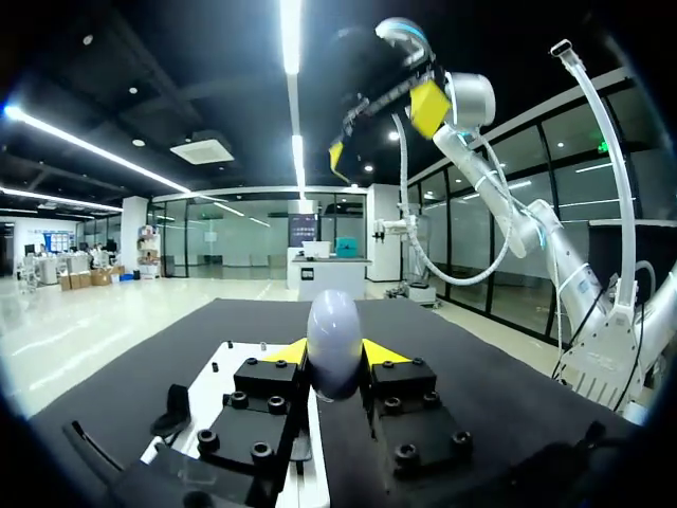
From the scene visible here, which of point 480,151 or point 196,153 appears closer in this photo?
point 480,151

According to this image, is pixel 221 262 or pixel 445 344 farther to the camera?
pixel 221 262

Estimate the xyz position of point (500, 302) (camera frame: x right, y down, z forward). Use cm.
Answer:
(198.4, 55.3, 223.7)

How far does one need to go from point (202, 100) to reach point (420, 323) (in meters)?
3.471

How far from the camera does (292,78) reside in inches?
64.93

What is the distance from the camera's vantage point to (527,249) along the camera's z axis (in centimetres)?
47.1

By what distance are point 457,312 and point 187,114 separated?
4.832m

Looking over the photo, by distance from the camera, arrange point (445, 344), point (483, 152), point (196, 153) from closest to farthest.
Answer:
point (445, 344) → point (483, 152) → point (196, 153)

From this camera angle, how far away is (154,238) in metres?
4.342

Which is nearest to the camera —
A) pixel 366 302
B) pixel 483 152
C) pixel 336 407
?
pixel 336 407

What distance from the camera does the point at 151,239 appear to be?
13.906 ft

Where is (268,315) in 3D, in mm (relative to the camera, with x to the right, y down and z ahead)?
(-189, 148, 534)

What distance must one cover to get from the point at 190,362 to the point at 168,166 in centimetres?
540.5

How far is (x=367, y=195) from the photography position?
15.898ft

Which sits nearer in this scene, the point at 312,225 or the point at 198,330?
the point at 198,330

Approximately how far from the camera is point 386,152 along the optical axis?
359.7 cm

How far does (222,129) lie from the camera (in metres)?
2.833

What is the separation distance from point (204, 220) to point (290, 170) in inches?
98.16

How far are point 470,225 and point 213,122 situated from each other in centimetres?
428.2

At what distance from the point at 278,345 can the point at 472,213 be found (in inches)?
132.41

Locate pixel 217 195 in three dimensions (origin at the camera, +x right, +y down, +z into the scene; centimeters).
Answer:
(-314.6, -158.0, 483.7)

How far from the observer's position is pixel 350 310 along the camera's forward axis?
105mm

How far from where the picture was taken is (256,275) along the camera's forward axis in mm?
4698
